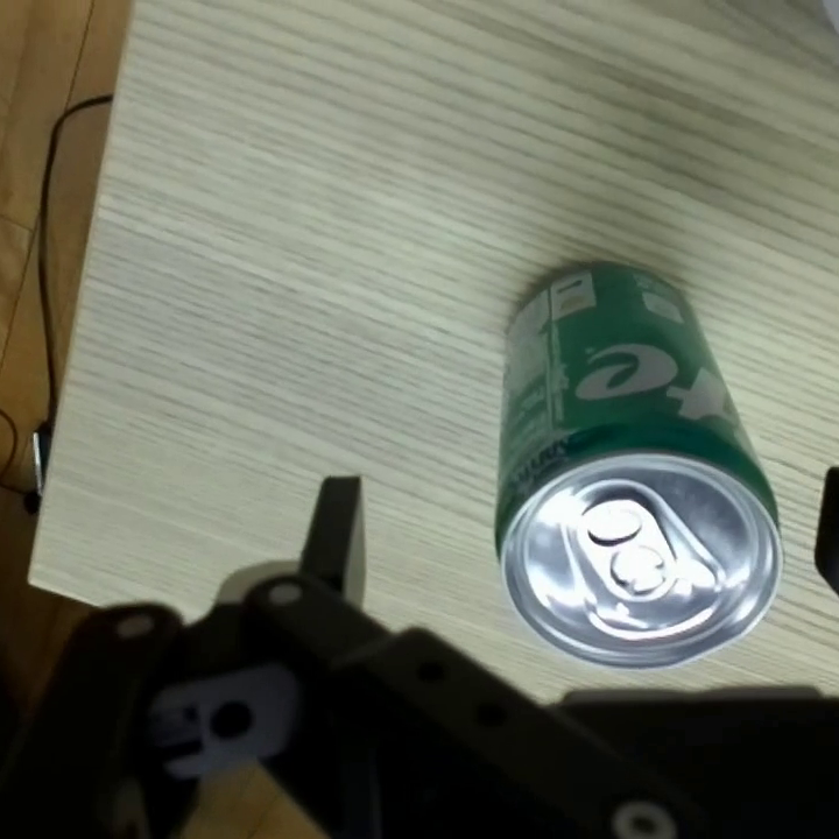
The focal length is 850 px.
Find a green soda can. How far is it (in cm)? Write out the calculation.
Position in the image: (639, 540)
Edges: (499, 482), (751, 449)
Size in pixels = √((751 − 499)² + (482 − 449)²) = 254 px
True size ≈ 4.9 cm
Distance = focal length × true size / size in pixels = 850 × 4.9 / 254 = 16.4 cm
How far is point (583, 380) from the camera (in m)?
0.179
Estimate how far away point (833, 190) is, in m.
0.230
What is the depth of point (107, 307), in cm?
26.4
